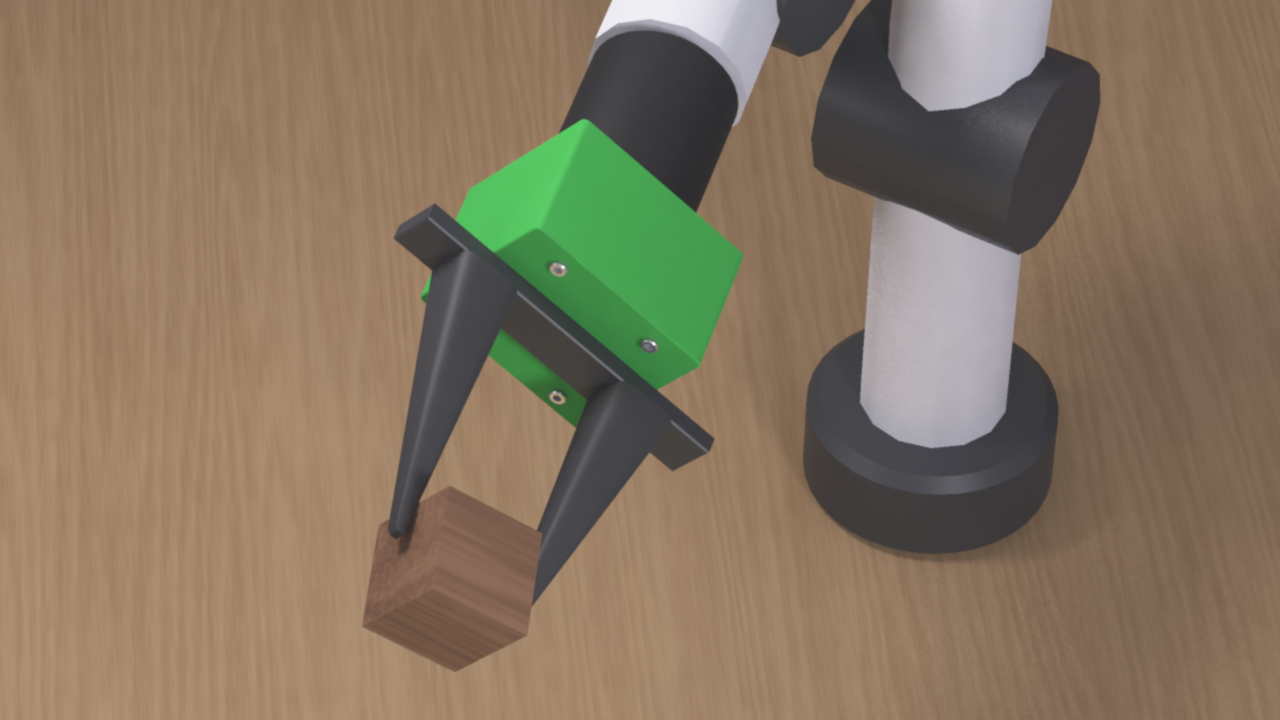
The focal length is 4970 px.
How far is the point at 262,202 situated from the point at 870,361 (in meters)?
0.249

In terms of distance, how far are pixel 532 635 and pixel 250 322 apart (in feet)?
0.559

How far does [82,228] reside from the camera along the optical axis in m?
1.691

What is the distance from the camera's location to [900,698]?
60.77 inches

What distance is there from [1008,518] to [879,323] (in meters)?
0.082

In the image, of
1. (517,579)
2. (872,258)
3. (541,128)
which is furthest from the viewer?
(541,128)

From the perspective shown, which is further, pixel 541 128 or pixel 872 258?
pixel 541 128

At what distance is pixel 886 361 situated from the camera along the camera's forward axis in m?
1.558

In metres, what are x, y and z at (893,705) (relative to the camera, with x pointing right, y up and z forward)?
(0.079, -0.107, 1.541)

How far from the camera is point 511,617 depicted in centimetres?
127.9

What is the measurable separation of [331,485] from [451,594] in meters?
0.341

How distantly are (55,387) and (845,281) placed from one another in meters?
0.268

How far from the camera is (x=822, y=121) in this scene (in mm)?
1497

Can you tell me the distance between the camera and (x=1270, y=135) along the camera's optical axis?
173.7 cm

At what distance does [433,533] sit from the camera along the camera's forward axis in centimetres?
127.8

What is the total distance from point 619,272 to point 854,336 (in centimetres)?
28.6

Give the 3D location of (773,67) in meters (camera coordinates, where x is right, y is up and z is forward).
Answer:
(0.047, 0.104, 1.758)

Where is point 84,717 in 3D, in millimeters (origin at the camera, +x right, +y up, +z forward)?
(-171, -110, 1531)

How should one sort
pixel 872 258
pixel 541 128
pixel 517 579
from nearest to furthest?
1. pixel 517 579
2. pixel 872 258
3. pixel 541 128

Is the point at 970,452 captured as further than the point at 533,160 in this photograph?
Yes

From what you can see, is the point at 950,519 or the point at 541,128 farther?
the point at 541,128

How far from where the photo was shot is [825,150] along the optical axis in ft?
4.928

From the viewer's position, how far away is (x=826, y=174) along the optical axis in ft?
4.981
